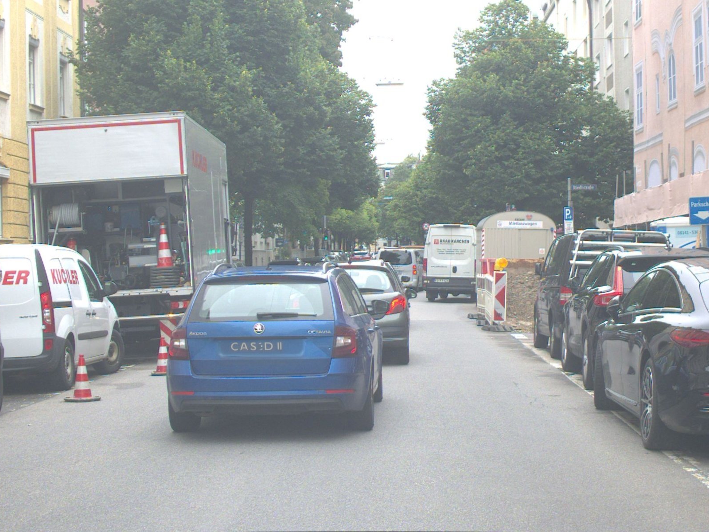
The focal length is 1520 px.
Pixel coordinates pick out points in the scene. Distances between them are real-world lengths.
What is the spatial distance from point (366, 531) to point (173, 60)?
34467 millimetres

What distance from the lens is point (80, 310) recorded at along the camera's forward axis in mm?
18561

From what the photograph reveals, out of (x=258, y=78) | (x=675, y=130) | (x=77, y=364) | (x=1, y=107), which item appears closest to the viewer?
(x=77, y=364)

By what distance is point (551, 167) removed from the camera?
56666 millimetres

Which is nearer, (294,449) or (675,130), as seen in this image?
(294,449)

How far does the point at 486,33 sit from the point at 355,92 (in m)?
16.6

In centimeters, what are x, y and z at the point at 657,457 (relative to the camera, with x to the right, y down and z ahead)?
(234, 147, 1172)

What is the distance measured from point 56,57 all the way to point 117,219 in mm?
18038

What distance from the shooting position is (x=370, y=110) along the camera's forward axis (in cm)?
5406

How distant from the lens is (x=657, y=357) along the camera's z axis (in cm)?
1220

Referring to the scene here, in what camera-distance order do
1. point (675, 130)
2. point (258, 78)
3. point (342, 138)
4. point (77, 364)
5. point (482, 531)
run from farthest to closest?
point (342, 138), point (675, 130), point (258, 78), point (77, 364), point (482, 531)

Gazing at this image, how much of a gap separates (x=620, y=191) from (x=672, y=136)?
12078mm

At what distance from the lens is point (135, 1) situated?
43.8 metres

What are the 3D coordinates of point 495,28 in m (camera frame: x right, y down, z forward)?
(5.64, -9.44, 60.73)

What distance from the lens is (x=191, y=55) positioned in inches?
1641

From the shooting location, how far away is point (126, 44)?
43.1m

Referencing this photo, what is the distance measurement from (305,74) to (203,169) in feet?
62.5

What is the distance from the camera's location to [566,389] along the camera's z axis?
57.8 ft

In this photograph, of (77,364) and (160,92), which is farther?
(160,92)

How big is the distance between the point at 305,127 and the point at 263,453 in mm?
33510

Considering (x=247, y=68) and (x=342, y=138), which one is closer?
(x=247, y=68)

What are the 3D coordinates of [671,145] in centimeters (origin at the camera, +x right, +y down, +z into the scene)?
(963, -363, 4597)

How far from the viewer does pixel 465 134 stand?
57533 mm
